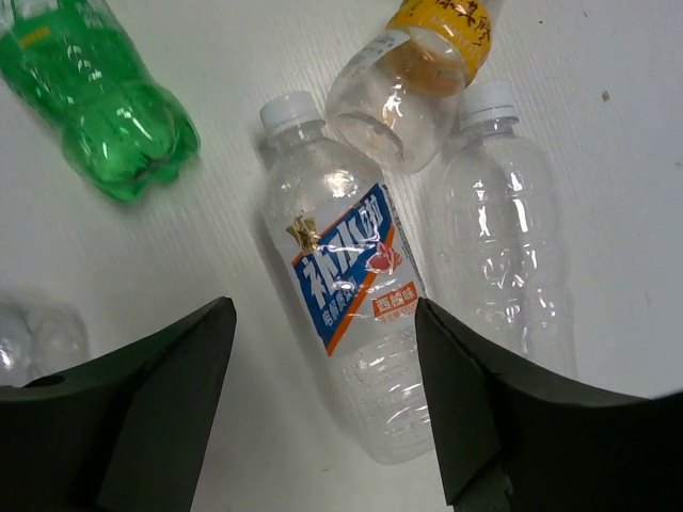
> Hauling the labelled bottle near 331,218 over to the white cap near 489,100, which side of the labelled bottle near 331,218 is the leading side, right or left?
Right
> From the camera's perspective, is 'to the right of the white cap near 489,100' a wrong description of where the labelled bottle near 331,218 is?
Yes
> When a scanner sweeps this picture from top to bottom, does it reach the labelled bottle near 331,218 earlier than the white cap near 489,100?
No
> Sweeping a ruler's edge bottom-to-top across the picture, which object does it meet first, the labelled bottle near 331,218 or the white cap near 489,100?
The labelled bottle
